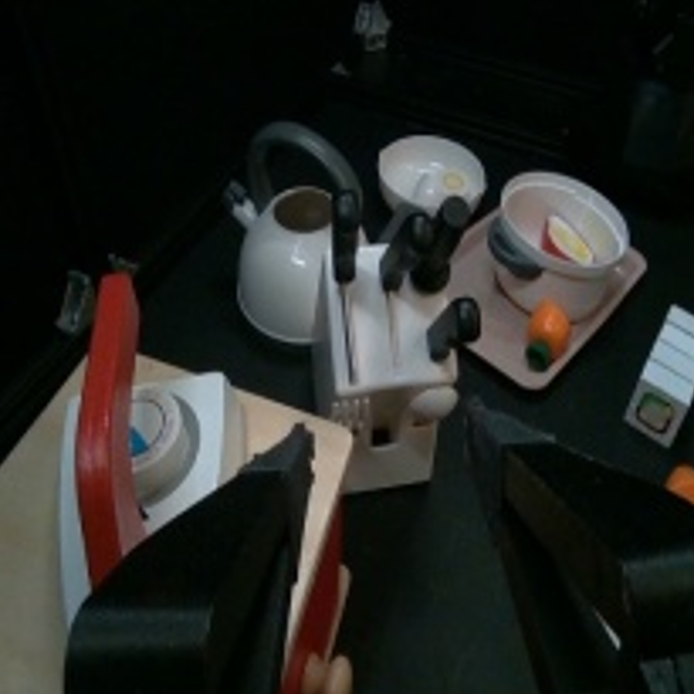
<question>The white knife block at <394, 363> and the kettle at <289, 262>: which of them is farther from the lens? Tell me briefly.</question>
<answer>The kettle, by depth.</answer>
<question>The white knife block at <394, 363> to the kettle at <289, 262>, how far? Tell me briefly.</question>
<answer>Looks like 17.1 cm.</answer>
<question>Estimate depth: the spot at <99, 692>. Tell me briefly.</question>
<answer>6.3 cm, roughly.</answer>
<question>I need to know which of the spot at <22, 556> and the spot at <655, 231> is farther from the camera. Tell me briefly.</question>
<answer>The spot at <655, 231> sits farther back.</answer>
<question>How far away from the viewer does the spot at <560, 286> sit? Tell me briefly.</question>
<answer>That's 46.1 cm.</answer>
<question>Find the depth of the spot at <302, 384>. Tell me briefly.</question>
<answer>The spot at <302, 384> sits about 43.9 cm away.</answer>
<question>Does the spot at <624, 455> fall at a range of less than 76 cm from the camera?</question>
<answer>Yes.</answer>
